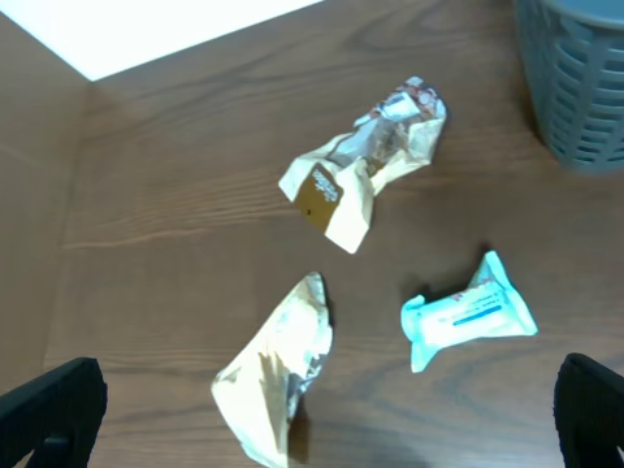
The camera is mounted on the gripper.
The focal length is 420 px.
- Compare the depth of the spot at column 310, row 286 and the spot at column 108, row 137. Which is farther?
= spot at column 108, row 137
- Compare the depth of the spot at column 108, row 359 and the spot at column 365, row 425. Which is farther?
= spot at column 108, row 359
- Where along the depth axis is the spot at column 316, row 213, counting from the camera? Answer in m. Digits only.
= 0.518
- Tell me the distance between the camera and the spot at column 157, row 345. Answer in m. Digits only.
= 0.568
